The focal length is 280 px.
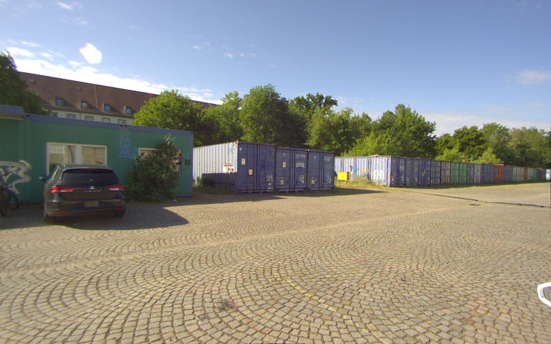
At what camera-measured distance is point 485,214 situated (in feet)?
31.7

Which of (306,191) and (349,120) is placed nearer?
(306,191)

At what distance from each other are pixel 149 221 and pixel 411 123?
65.7 metres

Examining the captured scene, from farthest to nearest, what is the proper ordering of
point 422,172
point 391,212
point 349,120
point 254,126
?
point 349,120, point 254,126, point 422,172, point 391,212

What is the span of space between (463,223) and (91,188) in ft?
32.1

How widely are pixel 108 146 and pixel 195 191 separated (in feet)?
13.7

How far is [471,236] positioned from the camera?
6.30 meters

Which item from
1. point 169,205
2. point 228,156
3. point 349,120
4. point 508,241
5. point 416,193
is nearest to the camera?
point 508,241

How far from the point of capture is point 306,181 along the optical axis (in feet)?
58.5

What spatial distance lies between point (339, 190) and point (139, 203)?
38.5 feet

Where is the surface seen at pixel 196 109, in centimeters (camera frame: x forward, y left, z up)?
(3107, 891, 678)

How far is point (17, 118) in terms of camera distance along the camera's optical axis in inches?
373

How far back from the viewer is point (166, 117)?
29500 millimetres

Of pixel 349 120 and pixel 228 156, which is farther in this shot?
pixel 349 120

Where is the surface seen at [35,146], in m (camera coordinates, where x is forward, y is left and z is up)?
(9.83, 8.42, 0.94)

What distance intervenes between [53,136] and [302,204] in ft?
30.7

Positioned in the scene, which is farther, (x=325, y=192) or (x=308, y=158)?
(x=308, y=158)

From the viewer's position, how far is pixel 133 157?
1170cm

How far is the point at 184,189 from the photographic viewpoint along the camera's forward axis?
13351 millimetres

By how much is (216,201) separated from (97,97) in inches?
2567

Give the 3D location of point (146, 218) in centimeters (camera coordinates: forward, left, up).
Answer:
(749, 348, -113)

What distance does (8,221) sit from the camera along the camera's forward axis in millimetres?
6601

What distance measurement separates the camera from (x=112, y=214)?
7845 mm
